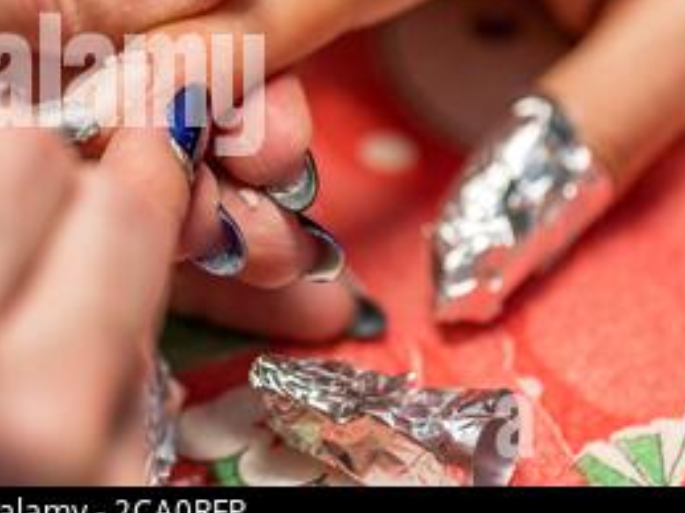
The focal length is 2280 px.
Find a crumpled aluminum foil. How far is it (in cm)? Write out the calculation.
Position in the image: (390, 424)
Edges: (255, 390), (517, 453)
Apparent size = √((517 - 255)² + (453 - 390)²) = 269 px
True size ≈ 4.2 cm
Distance = focal length · true size / apparent size = 2280 · 4.2 / 269 = 35.6 cm
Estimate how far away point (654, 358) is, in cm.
38.3
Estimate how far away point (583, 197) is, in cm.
39.6
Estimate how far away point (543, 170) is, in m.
0.394
